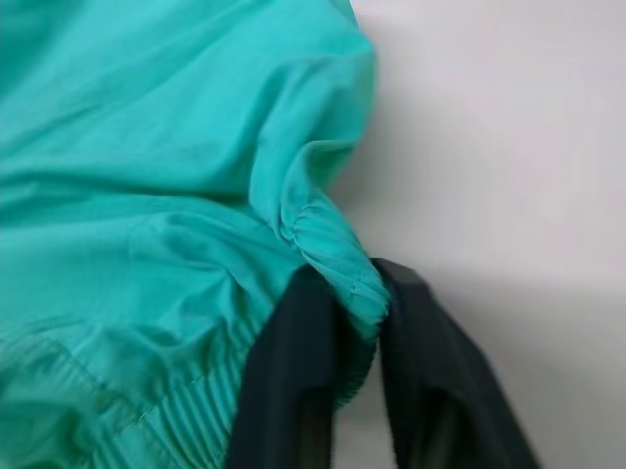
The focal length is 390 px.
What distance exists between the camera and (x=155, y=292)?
99 mm

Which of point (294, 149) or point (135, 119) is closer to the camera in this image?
point (294, 149)

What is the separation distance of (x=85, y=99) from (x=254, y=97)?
77 mm

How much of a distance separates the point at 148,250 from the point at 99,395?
0.036 meters

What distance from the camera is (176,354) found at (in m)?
0.087

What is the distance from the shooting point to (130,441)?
3.36 inches

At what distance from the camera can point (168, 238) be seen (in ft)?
0.332

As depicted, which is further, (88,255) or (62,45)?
(62,45)

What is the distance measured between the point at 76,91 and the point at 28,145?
0.096 feet

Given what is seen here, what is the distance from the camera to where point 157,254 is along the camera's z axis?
0.101 meters

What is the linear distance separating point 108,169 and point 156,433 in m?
0.077

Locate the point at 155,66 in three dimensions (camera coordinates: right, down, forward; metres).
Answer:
(-0.057, -0.062, 0.142)

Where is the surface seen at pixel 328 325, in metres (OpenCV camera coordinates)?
(0.003, 0.015, 0.063)

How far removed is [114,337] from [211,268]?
2.8 cm

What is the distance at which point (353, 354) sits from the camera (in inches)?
2.87

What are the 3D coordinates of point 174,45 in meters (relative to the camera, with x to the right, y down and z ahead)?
(-0.050, -0.070, 0.142)

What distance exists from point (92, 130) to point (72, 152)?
12 mm

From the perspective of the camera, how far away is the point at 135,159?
0.388ft

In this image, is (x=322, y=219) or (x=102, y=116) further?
(x=102, y=116)

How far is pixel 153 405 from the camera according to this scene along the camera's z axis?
0.087m

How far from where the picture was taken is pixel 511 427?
2.40 inches
